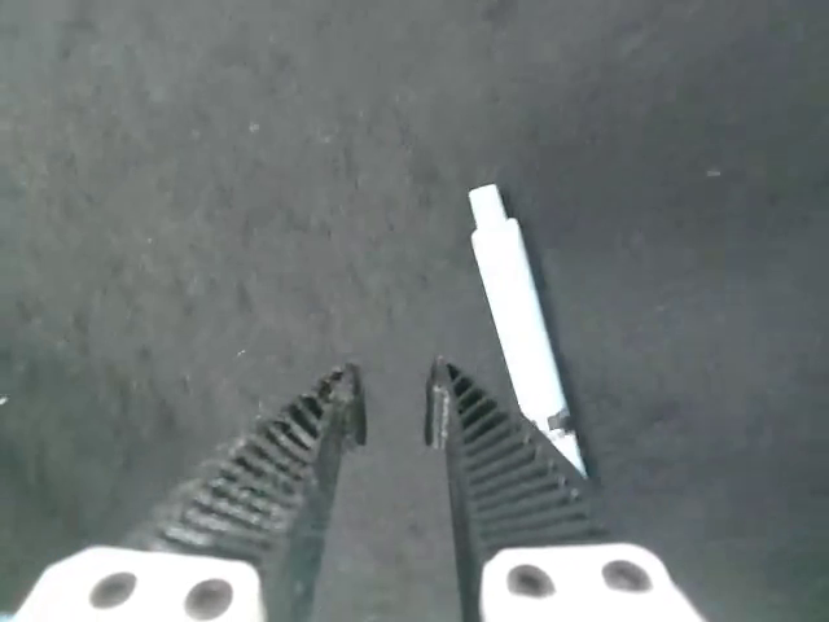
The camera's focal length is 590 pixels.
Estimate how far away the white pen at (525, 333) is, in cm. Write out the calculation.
Actual span ≈ 1.4 cm
Opposite edges: (499, 340), (546, 328)
Span in pixels = √((546 − 499)² + (340 − 328)²) = 49 px
Depth = focal length × actual span / span in pixels = 590 × 1.4 / 49 = 16.9 cm
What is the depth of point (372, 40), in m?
0.154
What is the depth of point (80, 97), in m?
0.169
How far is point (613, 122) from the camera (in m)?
0.151
